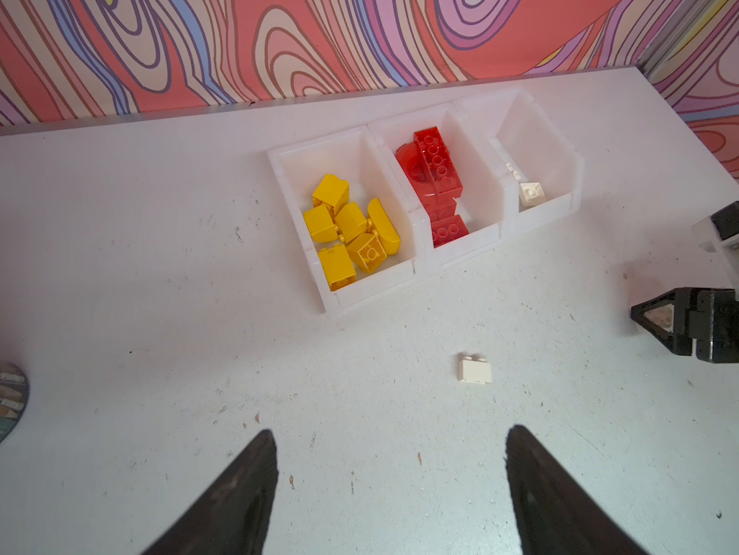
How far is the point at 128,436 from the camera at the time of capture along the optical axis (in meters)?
0.307

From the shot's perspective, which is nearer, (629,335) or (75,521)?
(75,521)

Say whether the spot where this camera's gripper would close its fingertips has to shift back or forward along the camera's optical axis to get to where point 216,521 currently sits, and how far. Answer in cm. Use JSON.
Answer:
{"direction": "back", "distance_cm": 2.8}

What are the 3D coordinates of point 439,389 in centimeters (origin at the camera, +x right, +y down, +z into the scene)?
(7.7, 11.3, 33.5)

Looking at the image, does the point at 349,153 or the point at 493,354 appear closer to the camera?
the point at 493,354

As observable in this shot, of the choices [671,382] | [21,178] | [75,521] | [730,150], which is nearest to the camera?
[75,521]

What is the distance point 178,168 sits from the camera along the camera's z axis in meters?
0.429

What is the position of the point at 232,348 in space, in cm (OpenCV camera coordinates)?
(-14.5, 7.0, 34.3)

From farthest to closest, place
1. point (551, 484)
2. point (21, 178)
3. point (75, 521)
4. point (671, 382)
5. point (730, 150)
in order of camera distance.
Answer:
1. point (730, 150)
2. point (21, 178)
3. point (671, 382)
4. point (75, 521)
5. point (551, 484)

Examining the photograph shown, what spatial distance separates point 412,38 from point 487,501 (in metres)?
0.597

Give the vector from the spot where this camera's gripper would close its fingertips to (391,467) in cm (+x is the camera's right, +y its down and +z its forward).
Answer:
(1.7, 12.4, 21.1)

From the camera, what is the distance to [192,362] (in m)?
0.335

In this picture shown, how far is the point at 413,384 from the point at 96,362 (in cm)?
32.2

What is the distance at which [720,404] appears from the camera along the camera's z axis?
1.125 ft

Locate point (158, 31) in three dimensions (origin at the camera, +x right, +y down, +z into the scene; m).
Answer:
(-0.270, -0.295, 0.410)

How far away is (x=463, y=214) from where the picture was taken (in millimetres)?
425

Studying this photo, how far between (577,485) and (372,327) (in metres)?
0.293

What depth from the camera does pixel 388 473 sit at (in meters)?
0.304

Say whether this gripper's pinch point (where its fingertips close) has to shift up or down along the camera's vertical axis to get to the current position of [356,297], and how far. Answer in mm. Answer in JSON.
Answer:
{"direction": "up", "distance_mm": 30}

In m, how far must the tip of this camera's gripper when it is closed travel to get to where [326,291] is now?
0.227

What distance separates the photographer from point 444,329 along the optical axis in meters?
0.361

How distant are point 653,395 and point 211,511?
1.527ft

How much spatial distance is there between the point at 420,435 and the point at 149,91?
567mm

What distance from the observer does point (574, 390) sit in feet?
1.123

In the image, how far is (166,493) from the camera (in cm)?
29.1

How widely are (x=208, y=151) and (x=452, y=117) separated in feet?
1.103

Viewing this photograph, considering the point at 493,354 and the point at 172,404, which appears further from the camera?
the point at 493,354
